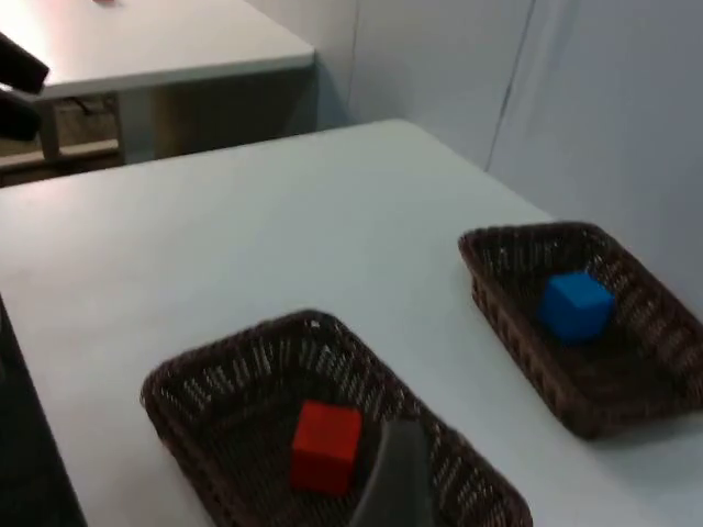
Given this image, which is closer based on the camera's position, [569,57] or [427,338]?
[427,338]

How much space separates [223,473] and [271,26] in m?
1.138

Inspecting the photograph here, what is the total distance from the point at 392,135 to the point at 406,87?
0.326ft

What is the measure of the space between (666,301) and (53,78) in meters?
0.975

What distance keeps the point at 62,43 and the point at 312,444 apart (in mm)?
1035

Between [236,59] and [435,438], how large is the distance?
37.61 inches

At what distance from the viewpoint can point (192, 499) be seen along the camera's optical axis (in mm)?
532

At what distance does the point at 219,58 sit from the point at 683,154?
842mm

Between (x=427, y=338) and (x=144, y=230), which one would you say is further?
(x=144, y=230)

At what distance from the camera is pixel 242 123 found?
5.009ft

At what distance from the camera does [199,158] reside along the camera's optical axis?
0.968 metres

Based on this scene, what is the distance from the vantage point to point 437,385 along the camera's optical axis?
65.8cm

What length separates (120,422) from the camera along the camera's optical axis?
583mm

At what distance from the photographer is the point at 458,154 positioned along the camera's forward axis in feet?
3.530

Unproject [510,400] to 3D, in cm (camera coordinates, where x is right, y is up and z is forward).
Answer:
(15.6, -11.5, 65.5)

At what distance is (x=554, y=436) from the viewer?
62.5 cm

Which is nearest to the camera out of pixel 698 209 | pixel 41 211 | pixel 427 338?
pixel 427 338

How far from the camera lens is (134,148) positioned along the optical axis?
1386 mm

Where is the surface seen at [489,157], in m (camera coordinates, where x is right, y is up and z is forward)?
(0.212, 0.191, 1.020)

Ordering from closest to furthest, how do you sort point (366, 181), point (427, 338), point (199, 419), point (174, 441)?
point (174, 441)
point (199, 419)
point (427, 338)
point (366, 181)

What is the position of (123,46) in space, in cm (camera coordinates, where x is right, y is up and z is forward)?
(-42.0, 43.8, 125.2)

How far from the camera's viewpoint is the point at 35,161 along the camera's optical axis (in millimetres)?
2059
